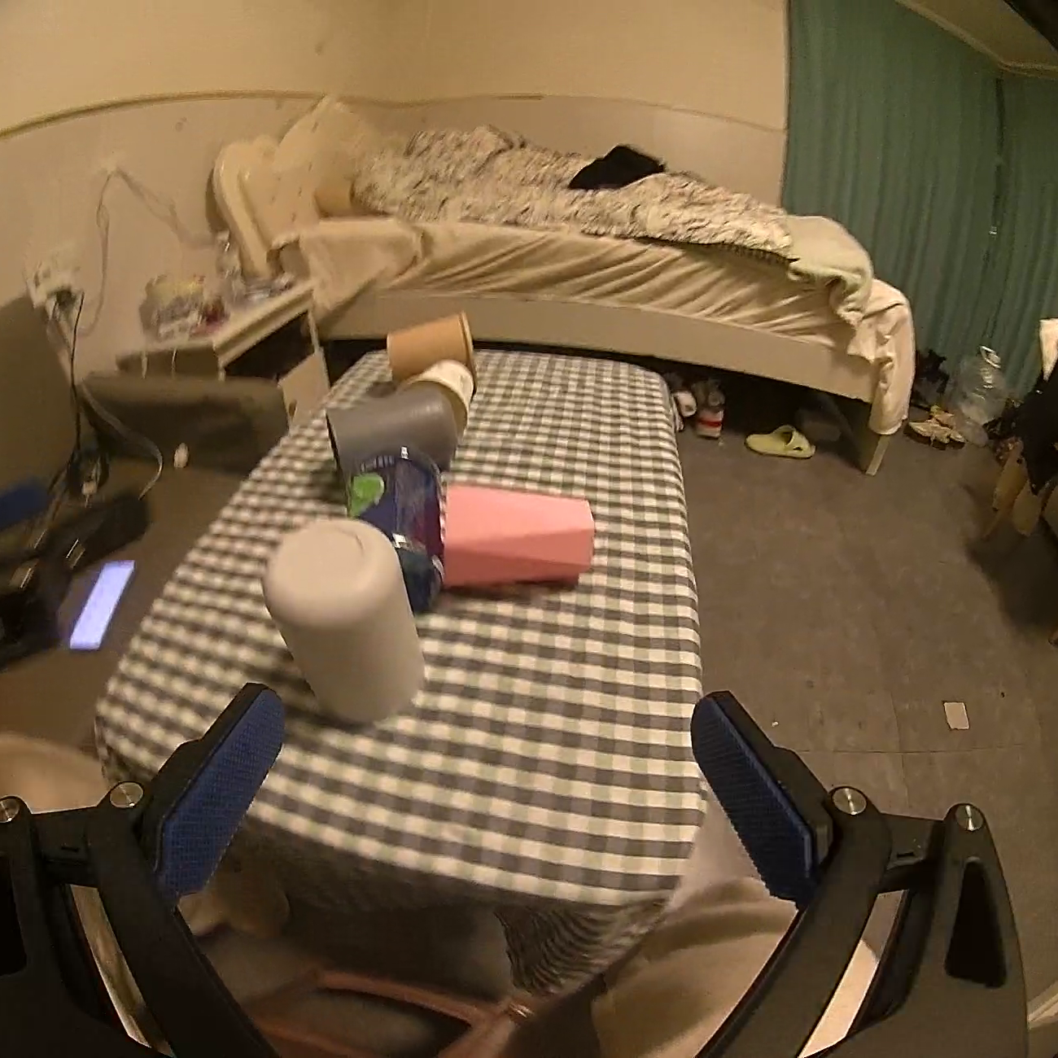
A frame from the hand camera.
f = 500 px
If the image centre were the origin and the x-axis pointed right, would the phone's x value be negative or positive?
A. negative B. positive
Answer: A
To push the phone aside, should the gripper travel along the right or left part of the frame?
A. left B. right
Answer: A
